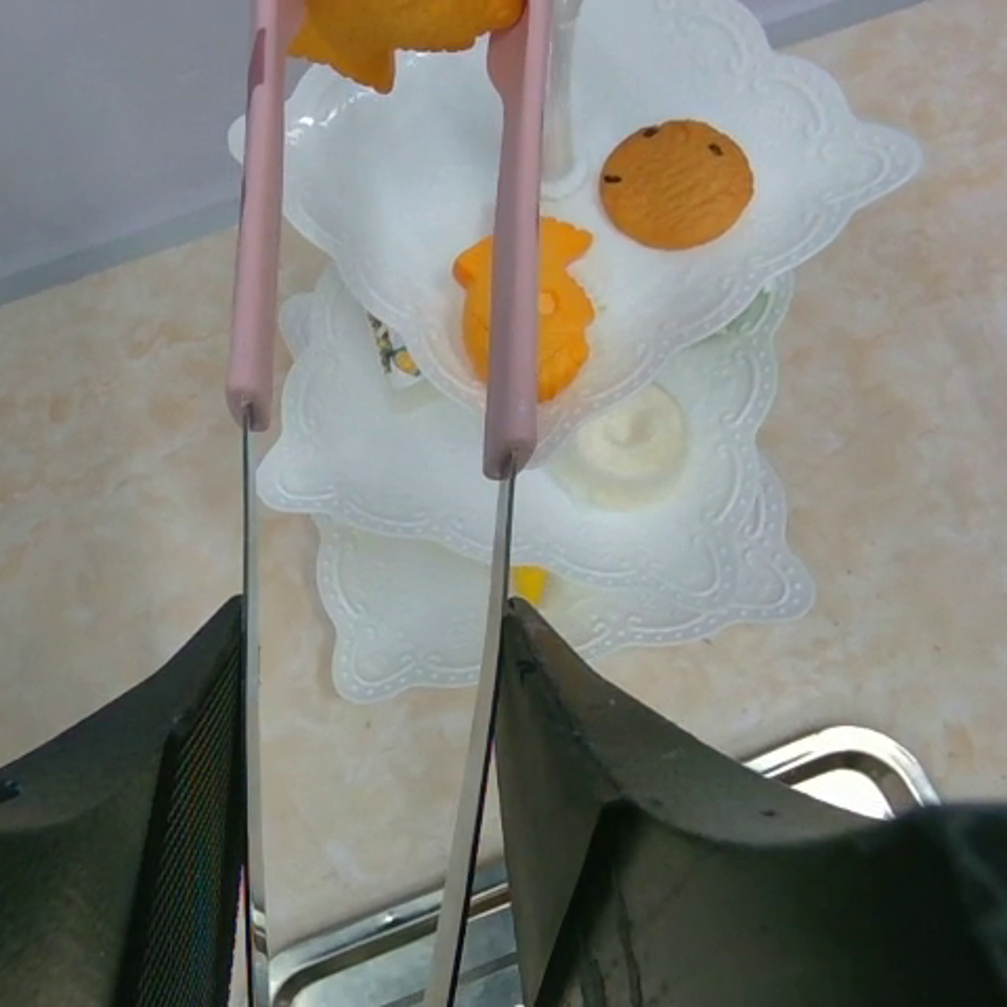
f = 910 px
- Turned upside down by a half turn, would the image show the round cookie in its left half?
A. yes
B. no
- A.
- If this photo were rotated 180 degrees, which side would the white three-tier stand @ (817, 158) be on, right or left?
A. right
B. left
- B.
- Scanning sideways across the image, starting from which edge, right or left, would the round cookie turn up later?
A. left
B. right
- A.
